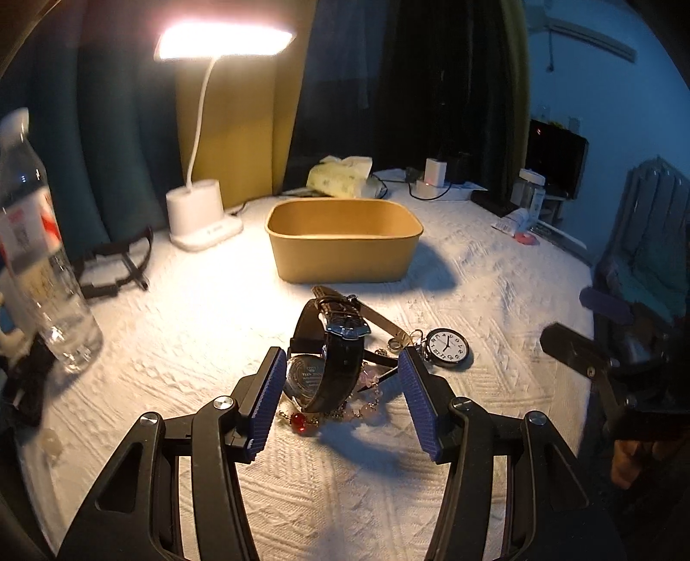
If a cursor that belongs on the pocket watch sat on the lit desk lamp instead, which way would it be off, right or left?
left
Sweeping upward from the bottom border of the picture, would the pocket watch be reached before the lit desk lamp?
yes
If the lit desk lamp and the black-strap wristwatch traded places, would the black-strap wristwatch then be on the right or left of the lit desk lamp in the photo?
left
Does nudging the pocket watch on its right side, as the camera sees it, move it closer or farther, relative to the black-strap wristwatch?
closer
In a camera coordinate system whose z axis points into the scene, would the pocket watch sit at a higher z than the black-strap wristwatch?
yes
Raising the minimum range of a depth filter until one of the black-strap wristwatch or the lit desk lamp is dropped, which goes first?
the black-strap wristwatch
